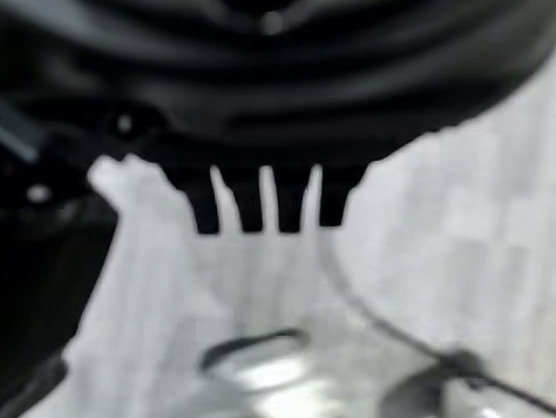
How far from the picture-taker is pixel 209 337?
0.580 metres

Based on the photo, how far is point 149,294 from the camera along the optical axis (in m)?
0.593

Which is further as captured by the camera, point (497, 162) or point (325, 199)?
point (497, 162)

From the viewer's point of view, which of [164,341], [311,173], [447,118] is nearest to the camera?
[447,118]

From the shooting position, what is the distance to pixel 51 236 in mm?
62

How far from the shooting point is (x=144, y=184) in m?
0.598

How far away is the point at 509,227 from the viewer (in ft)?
2.095

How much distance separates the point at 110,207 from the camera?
79mm

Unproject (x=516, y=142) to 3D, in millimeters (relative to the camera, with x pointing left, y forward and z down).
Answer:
(-434, 645, -119)

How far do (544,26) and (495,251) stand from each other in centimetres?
67.6

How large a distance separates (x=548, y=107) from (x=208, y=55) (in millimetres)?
796

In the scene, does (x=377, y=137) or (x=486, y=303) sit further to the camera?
(x=486, y=303)

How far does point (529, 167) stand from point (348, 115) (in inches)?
28.74

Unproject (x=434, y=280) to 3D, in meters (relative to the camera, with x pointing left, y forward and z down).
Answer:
(-0.290, 0.641, 0.132)

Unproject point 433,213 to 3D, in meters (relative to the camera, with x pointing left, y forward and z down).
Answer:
(-0.286, 0.646, 0.008)

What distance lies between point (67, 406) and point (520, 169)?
0.905 m

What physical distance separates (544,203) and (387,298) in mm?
333

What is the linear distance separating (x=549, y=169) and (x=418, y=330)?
0.378 m

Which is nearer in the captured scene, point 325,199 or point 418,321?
point 325,199

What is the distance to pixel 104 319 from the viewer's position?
594 millimetres

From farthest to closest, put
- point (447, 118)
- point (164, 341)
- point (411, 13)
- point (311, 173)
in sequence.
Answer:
point (164, 341) > point (311, 173) > point (447, 118) > point (411, 13)

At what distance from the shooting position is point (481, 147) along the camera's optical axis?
0.648 meters

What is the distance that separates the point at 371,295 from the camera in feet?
2.135
